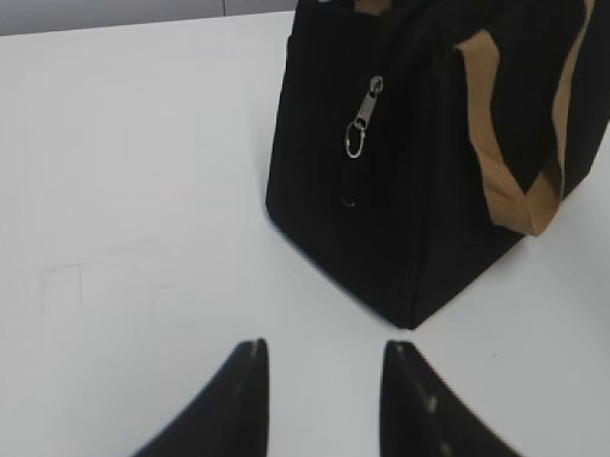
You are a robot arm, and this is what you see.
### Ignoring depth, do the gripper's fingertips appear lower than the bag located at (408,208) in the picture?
Yes

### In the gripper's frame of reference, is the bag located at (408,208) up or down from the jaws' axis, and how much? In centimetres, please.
Down 3.1 cm

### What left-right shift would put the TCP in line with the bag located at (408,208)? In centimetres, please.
Right 4.8 cm

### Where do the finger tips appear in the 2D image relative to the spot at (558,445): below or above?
Above

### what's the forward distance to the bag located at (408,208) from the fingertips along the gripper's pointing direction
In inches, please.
8.1 in

